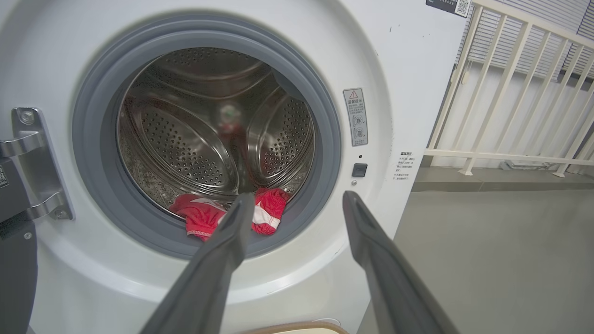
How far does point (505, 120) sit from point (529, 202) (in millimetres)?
539

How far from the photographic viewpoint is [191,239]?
1.194 feet

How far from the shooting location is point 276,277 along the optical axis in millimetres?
404

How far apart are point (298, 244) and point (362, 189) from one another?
0.465ft

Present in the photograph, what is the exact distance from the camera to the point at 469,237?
1012 millimetres

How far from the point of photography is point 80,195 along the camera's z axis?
0.269m

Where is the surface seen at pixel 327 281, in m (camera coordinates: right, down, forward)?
(0.055, 0.209, 0.416)

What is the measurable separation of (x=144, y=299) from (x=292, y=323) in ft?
0.879

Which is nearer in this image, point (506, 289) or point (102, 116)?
point (102, 116)

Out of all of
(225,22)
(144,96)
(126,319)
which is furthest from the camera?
(144,96)

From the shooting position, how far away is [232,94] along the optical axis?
566 mm

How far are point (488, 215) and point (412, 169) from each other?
1232 mm

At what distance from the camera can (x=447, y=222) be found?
3.618 ft

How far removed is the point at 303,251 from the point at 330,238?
2.10 inches

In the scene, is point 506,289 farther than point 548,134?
No

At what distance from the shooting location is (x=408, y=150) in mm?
335

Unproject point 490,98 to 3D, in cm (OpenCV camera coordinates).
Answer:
(120.2, -42.3, 135.7)

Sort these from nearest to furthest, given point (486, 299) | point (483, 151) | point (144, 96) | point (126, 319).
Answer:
point (126, 319)
point (144, 96)
point (486, 299)
point (483, 151)

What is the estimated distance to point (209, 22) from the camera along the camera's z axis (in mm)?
223

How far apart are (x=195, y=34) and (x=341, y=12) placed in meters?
0.156

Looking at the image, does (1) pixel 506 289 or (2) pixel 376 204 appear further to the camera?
(1) pixel 506 289

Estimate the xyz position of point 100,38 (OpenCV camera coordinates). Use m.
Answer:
(-0.192, -0.125, 0.209)

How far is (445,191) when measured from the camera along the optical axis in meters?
1.425
